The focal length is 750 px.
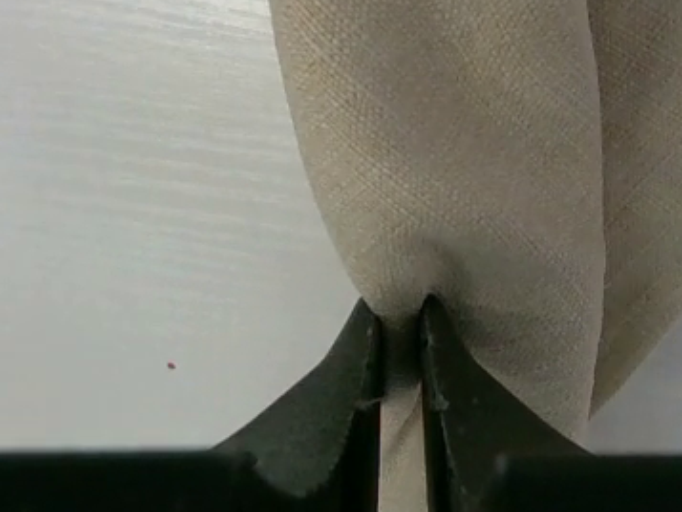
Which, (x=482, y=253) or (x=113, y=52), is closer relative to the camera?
(x=482, y=253)

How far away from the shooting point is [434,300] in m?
0.13

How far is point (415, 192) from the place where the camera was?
123 millimetres

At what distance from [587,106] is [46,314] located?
137 millimetres

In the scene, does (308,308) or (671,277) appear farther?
(308,308)

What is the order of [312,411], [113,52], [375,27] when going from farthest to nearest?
[113,52] > [375,27] > [312,411]

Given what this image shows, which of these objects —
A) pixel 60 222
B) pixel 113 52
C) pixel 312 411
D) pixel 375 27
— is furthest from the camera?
pixel 60 222

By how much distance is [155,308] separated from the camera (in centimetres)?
18.3

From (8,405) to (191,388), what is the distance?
5.2 cm

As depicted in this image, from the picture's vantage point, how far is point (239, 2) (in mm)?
141

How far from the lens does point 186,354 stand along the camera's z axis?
0.621 ft

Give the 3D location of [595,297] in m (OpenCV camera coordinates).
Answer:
(0.049, 0.008, 0.140)

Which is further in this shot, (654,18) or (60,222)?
(60,222)

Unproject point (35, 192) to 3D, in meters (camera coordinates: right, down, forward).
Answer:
(-0.067, -0.014, 0.171)

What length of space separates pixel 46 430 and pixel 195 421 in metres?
0.04

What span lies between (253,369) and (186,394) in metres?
0.02

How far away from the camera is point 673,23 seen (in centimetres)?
13.0

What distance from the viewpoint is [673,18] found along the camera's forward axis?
129mm

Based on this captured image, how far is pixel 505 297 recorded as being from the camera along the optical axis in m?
0.13

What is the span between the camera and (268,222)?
0.544 ft

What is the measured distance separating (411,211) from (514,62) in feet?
0.10

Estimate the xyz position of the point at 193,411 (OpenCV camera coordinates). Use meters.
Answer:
(-0.037, 0.040, 0.199)
